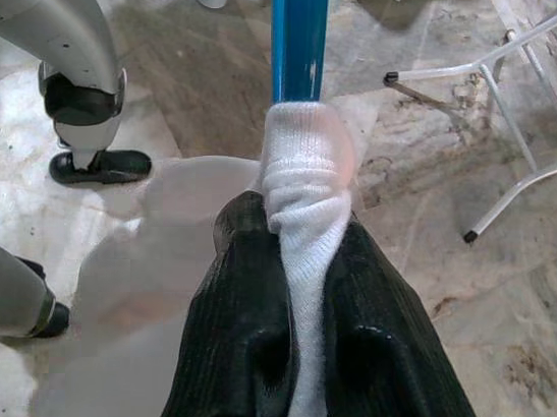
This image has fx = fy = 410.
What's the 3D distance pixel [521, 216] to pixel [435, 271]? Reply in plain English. From pixel [521, 216] to pixel [435, 271] it is 36.8 centimetres.
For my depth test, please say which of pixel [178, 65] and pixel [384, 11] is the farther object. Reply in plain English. Ranking pixel [178, 65] and pixel [384, 11] by depth, the farther comes out as pixel [384, 11].
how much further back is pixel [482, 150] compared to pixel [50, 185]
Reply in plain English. The difference in camera distance, pixel [482, 150] minus pixel [50, 185], is 43.3 centimetres.
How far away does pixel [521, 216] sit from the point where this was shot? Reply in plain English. The distance between the lens and pixel [521, 216] is 120.1 centimetres.
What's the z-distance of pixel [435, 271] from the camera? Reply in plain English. Measured from the camera, pixel [435, 271] is 103.7 centimetres away.
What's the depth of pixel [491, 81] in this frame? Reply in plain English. Relative to the camera, pixel [491, 81] sits at a depth of 112.0 centimetres.
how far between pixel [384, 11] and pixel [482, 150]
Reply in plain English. In the real scene, pixel [384, 11] and pixel [482, 150] are separated by 48.5 centimetres, point to point.
